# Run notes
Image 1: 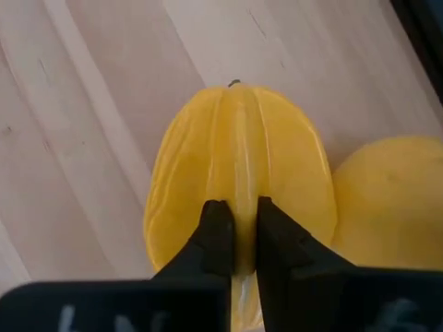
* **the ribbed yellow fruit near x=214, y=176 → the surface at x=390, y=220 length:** 64 mm
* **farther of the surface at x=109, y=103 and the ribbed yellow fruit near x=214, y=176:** the surface at x=109, y=103
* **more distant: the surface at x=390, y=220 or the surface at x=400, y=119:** the surface at x=400, y=119
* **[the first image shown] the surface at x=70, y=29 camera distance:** 152 mm
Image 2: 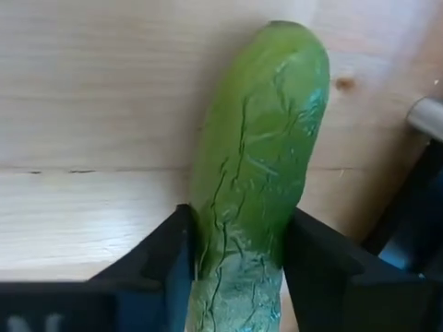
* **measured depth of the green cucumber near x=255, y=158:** 80 mm
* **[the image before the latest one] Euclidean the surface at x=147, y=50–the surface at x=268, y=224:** 115 mm
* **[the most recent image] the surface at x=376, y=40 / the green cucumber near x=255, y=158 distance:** 59 mm
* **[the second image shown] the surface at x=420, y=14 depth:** 97 mm
